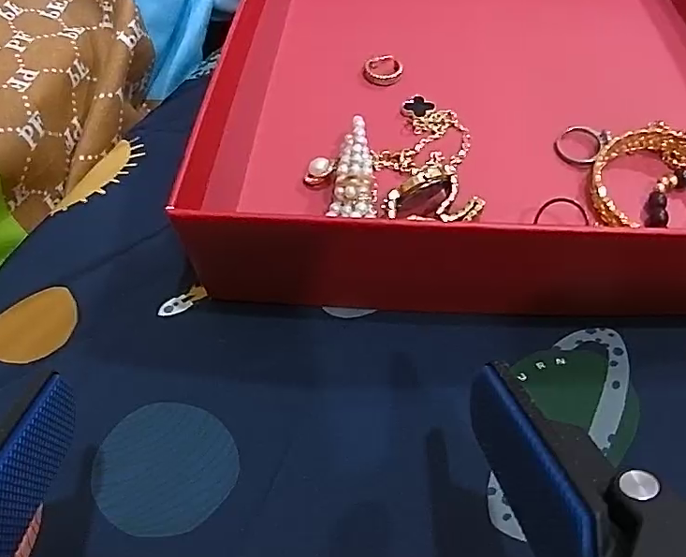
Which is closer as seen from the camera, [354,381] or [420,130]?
[354,381]

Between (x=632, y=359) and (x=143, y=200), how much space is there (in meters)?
0.188

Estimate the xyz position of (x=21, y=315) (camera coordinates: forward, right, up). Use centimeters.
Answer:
(17.9, -11.1, -1.6)

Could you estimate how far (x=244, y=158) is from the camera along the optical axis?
0.215 m

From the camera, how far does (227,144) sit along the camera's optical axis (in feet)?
0.636

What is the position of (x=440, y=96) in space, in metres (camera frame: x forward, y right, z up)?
(0.235, 0.043, 0.076)

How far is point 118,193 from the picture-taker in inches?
8.85

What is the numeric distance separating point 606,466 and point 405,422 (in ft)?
0.250

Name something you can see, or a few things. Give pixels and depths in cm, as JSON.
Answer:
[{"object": "red box", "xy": [531, 259], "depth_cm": 14.9}, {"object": "planet-print bedsheet", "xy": [175, 400], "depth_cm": 16.0}]

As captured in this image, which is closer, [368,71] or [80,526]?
[80,526]

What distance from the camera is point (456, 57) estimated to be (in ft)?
0.817

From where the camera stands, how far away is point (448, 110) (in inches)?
9.01

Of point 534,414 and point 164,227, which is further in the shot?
point 164,227

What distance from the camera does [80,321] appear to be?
17.9 cm

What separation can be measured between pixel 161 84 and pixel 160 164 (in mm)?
77

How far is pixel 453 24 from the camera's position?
26.3 centimetres

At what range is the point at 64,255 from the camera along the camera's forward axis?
0.201 m

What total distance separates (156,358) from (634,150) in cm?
19.7
